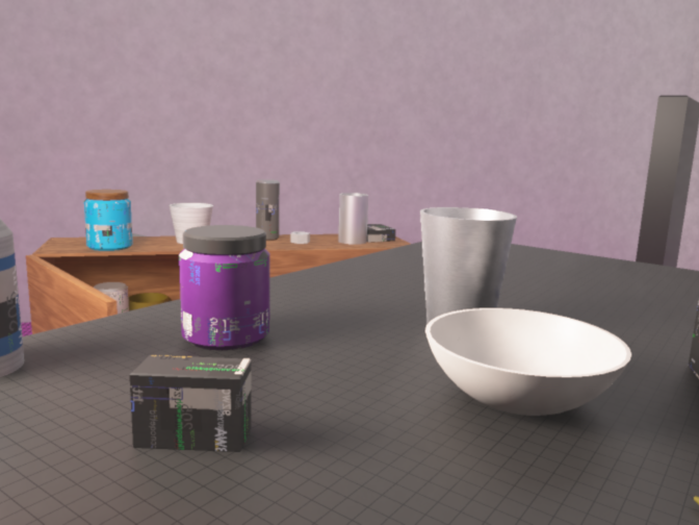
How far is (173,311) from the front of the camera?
596mm

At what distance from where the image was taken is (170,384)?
33.3 centimetres

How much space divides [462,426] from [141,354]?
265mm

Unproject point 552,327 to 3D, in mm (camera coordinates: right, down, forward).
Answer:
(164, 53, 466)

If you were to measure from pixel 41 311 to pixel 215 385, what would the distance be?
888mm

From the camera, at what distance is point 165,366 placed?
344mm

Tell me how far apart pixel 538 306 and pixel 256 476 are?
0.433m

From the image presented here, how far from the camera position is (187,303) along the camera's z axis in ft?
1.614

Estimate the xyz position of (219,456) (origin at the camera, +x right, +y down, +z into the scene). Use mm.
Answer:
(-73, 110, 335)

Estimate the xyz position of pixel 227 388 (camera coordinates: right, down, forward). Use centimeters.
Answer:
(-6.8, 7.0, 33.1)

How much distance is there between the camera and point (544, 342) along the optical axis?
0.466m

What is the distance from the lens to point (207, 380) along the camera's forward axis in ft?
1.086

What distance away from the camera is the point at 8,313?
1.425 ft

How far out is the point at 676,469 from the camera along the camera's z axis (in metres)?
0.331

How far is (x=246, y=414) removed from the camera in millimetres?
349

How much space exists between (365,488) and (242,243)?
0.780ft

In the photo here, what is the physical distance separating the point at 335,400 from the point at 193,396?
0.110 metres
